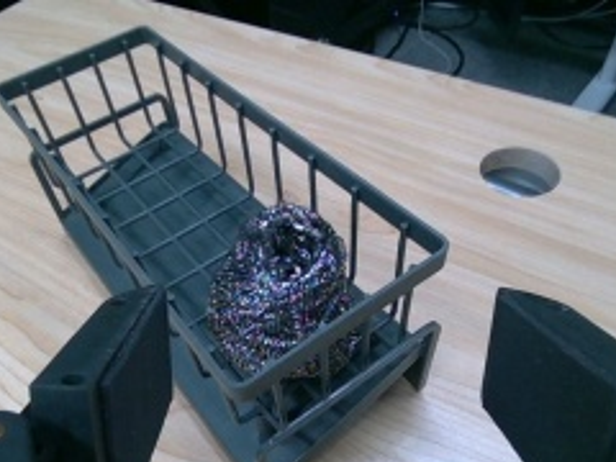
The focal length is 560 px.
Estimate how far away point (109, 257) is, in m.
0.320
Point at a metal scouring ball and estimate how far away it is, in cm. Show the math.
Position in the image: (288, 301)
Endpoints: (209, 327), (337, 237)
Span in pixels = sqrt((337 - 209)^2 + (327 - 237)^2) = 156 px
Real span: about 5.8 cm
Distance = focal length * real span / span in pixels = 560 * 5.8 / 156 = 20.8 cm
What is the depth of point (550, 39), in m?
1.594
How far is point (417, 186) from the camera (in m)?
0.359
